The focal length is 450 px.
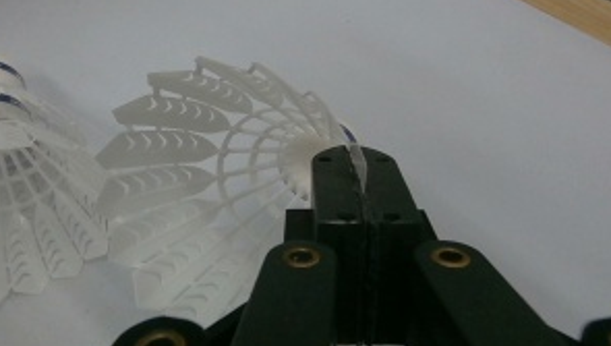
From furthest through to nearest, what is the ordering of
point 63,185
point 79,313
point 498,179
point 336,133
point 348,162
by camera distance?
1. point 498,179
2. point 63,185
3. point 79,313
4. point 336,133
5. point 348,162

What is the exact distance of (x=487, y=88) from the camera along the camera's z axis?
243 millimetres

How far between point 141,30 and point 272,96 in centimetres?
13.3

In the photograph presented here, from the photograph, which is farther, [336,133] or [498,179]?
[498,179]

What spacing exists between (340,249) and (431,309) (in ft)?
0.067

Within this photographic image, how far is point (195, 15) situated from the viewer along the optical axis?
0.823ft

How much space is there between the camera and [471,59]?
256 mm

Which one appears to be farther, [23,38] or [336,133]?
[23,38]

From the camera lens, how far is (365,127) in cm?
21.8

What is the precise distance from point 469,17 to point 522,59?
43mm

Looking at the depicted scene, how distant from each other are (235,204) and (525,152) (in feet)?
0.490

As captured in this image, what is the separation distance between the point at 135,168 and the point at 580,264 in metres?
0.180

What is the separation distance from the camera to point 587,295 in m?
0.180

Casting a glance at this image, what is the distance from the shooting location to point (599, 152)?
22.5cm

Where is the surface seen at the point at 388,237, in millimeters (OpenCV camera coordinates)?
(14, 11, 78)

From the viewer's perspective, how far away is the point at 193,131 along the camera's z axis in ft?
0.474

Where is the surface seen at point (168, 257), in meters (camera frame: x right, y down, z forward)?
(-0.041, 0.025, 0.137)

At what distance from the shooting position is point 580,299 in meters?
0.179

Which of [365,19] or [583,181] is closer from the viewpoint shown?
[583,181]

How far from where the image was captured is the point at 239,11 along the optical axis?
0.257 m

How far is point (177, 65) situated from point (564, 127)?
203 mm

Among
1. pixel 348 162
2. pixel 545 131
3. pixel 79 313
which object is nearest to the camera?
pixel 348 162

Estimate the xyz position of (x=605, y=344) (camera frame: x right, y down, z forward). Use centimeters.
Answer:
(3.7, 2.1, 5.5)
